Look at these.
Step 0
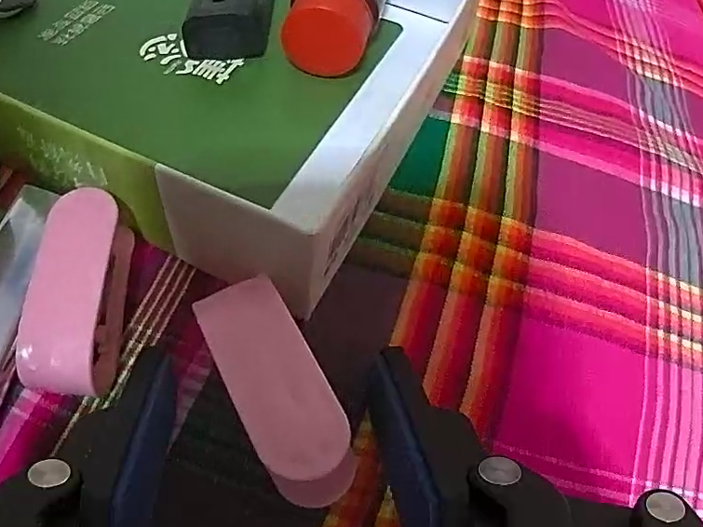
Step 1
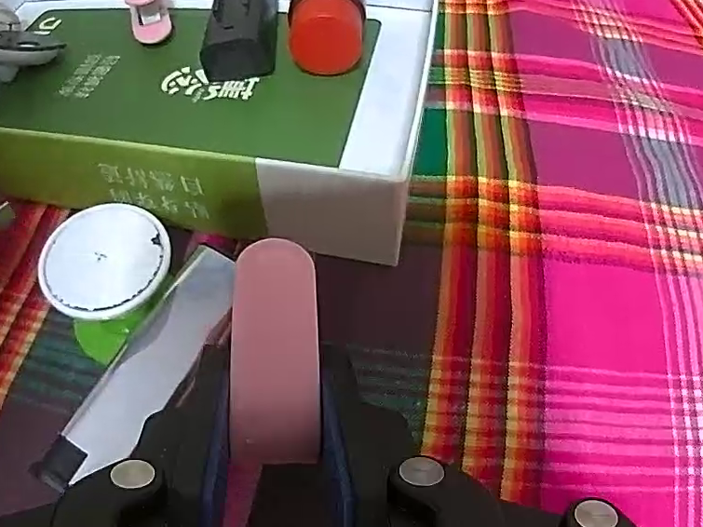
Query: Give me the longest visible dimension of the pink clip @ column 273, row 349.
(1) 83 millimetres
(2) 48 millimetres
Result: (2) 48 millimetres
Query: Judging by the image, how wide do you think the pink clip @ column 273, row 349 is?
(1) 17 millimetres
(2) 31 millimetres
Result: (1) 17 millimetres
